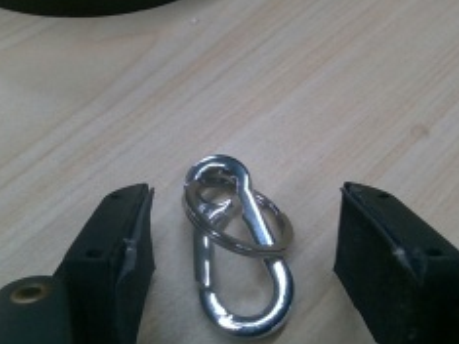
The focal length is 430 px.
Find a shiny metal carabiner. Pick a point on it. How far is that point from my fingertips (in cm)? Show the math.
Where the fingertips would meet: pixel (241, 218), depth ≈ 11.4 cm
Shiny metal carabiner: pixel (241, 249), depth ≈ 10.8 cm
Forward = object depth − fingertip depth = 10.8 − 11.4 = -0.6 cm
Right of the fingertips ≈ 0.0 cm
Down from the fingertips ≈ 0.8 cm
Total distance = √(forward² + right² + down²) = √((-0.6)² + 0.0² + 0.8²) = 1.0 cm
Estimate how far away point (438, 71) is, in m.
0.15
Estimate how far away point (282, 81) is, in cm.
14.2
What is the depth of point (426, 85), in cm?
14.6
